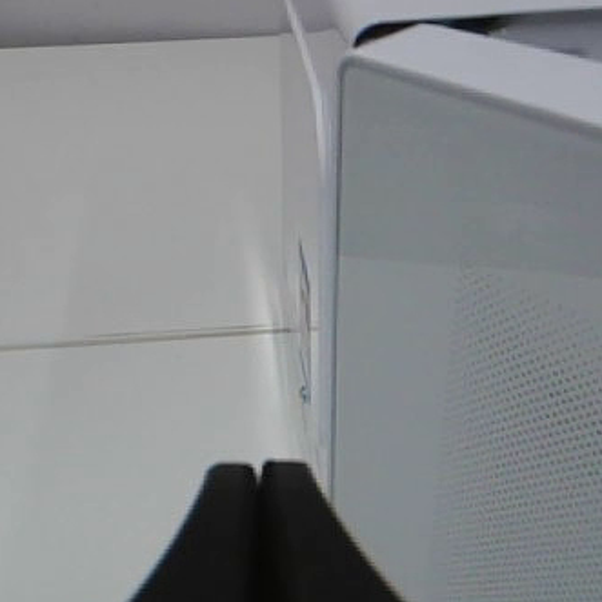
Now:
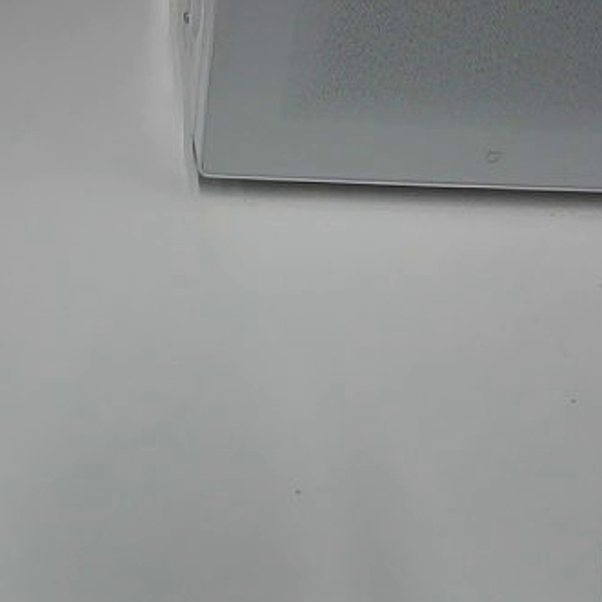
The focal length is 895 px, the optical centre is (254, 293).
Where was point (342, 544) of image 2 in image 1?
out of view
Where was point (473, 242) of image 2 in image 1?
out of view
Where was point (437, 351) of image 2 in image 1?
out of view
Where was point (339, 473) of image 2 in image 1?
out of view
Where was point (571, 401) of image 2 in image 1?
out of view
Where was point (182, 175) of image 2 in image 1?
out of view
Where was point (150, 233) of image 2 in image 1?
out of view
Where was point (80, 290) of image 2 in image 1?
out of view
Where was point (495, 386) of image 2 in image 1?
out of view
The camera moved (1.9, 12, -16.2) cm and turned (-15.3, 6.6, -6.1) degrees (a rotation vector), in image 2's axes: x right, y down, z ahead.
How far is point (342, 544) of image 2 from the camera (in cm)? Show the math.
In image 1: out of view, so can't triangulate
Estimated depth ≈ 39.1 cm
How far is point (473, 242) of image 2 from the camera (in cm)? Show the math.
In image 1: out of view, so can't triangulate
Estimated depth ≈ 52.7 cm
